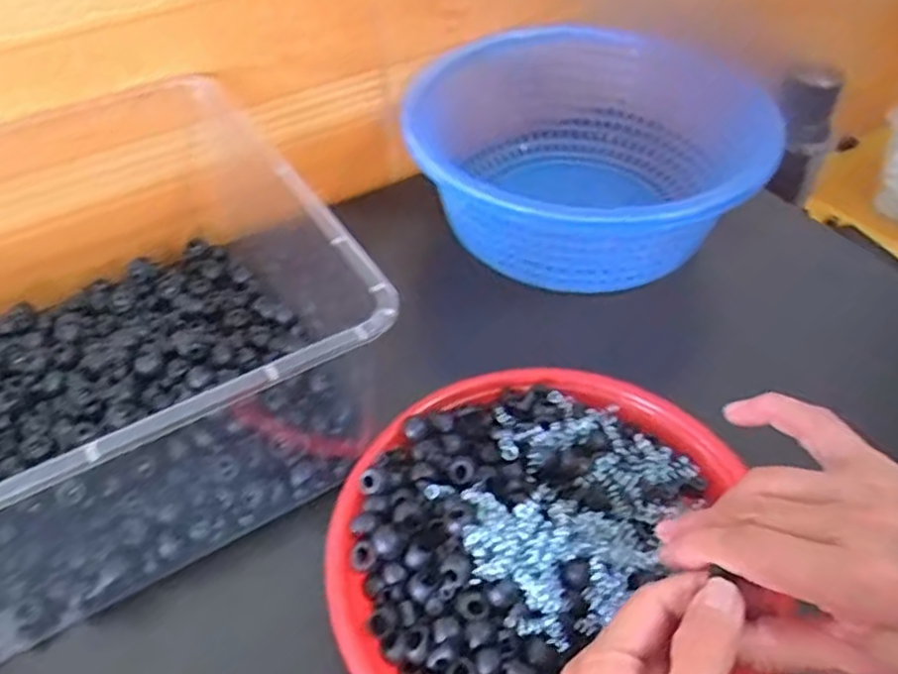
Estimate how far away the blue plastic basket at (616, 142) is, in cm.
58.3
